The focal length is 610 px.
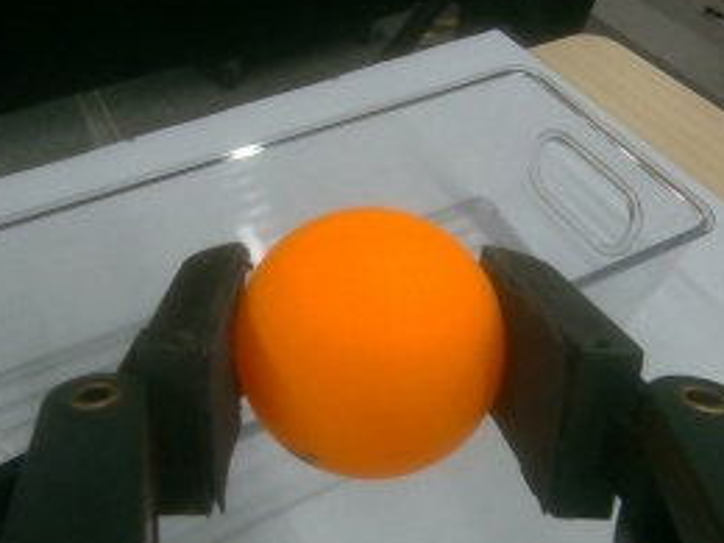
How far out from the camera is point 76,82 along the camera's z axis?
3.598ft

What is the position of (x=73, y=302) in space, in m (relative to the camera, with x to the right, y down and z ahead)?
(-0.108, 0.012, 0.218)

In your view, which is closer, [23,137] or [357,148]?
[357,148]

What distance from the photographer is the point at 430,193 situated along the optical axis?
29.5 cm

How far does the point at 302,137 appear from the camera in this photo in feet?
0.72

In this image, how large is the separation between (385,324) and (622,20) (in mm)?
2030

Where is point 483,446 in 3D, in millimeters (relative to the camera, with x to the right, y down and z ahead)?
(43, 63, 224)

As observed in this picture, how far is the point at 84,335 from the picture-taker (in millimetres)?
234

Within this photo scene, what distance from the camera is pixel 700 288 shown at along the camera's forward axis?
280 mm

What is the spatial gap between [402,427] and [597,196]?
204 mm

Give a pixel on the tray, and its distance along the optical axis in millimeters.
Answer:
(302, 182), 241 millimeters

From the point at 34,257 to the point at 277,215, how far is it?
0.09 metres

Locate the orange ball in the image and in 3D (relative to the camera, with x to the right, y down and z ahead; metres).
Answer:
(363, 335), at (0.000, 0.008, 0.073)

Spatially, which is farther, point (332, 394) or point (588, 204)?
point (588, 204)

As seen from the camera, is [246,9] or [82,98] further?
[82,98]

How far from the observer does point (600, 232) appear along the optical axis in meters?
0.26

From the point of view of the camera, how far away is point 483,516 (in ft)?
0.68

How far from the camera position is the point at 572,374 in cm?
7.1

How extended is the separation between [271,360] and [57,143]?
4.443ft
